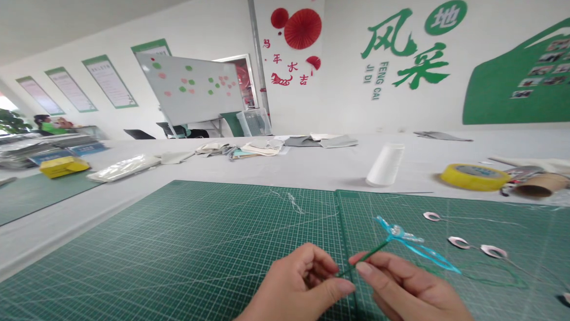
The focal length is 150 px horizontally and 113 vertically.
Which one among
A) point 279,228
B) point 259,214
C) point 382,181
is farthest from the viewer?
point 382,181

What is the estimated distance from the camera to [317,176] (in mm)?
560

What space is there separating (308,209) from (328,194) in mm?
95

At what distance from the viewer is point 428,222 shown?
1.138ft

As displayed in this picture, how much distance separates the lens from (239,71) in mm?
2745

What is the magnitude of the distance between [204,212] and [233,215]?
8.7cm

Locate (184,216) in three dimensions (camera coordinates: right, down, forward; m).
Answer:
(-0.276, 0.203, 0.386)

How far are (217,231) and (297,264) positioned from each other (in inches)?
9.60

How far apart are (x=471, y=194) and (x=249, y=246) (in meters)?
0.601

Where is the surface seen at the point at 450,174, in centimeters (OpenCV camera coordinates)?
(50.1, 5.6, 50.1)

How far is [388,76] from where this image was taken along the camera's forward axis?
246.6cm

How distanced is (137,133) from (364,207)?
2.978 meters

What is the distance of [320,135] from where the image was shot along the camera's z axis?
95.6 cm

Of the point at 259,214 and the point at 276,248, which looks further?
the point at 259,214

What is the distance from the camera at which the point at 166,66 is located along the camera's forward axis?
1.646 metres

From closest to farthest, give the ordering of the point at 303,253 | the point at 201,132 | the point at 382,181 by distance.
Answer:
the point at 303,253 → the point at 382,181 → the point at 201,132

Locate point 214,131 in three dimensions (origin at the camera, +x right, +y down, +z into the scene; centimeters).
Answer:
(-186.9, -101.5, 382.1)

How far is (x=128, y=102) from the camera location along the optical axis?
4885 mm

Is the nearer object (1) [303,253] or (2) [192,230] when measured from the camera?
(1) [303,253]

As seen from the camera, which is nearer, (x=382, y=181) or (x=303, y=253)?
(x=303, y=253)

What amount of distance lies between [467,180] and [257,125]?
2.670 meters

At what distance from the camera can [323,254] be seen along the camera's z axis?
0.188 m

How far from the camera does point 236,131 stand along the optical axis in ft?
7.953
